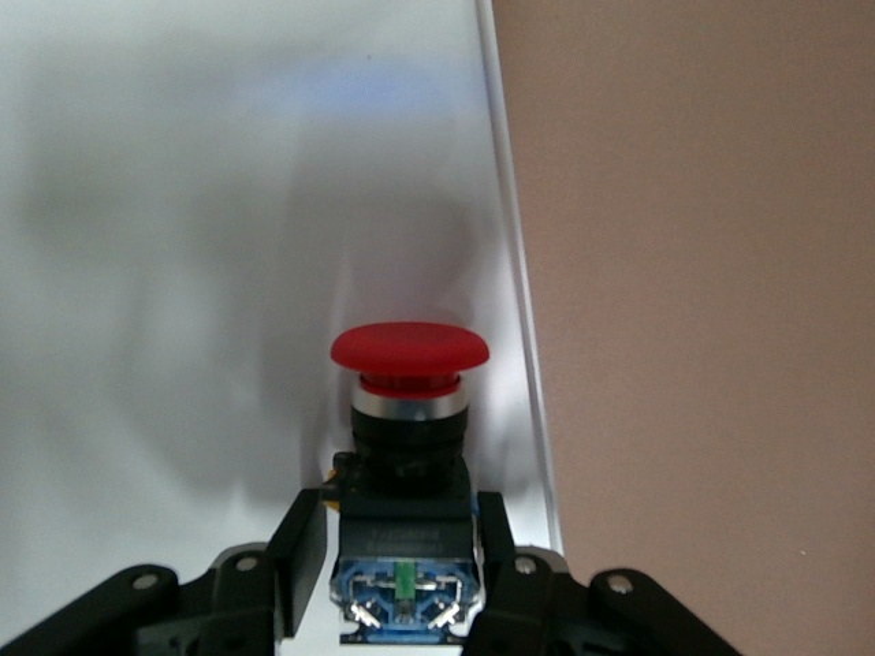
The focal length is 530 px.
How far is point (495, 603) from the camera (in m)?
0.101
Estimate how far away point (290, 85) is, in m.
0.165
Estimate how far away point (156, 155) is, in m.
0.165
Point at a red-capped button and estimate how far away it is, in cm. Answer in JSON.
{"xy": [405, 358], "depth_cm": 12.8}
